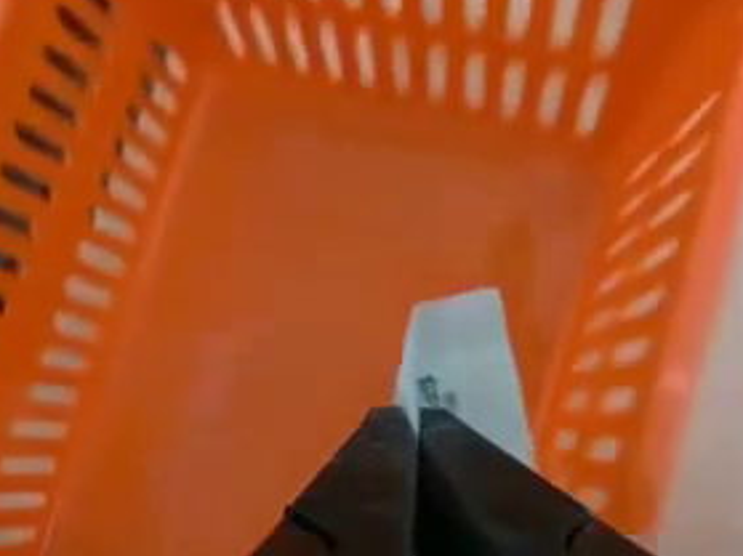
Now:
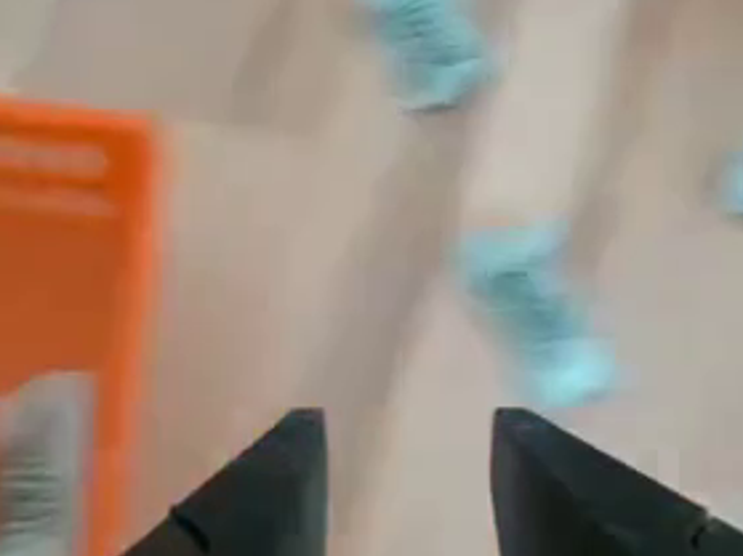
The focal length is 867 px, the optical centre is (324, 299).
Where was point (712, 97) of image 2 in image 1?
out of view
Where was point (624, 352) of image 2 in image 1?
out of view
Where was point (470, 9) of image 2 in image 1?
out of view
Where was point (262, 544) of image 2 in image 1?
on the gripper
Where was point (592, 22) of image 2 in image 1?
out of view
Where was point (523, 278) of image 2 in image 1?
out of view
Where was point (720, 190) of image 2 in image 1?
out of view
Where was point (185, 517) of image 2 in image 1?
on the gripper
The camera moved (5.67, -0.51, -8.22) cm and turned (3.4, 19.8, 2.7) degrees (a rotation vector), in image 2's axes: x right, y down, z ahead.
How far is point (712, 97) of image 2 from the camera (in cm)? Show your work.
In image 1: out of view, so can't triangulate
Depth ≈ 28.1 cm
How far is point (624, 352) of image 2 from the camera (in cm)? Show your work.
In image 1: out of view, so can't triangulate
Depth ≈ 25.9 cm
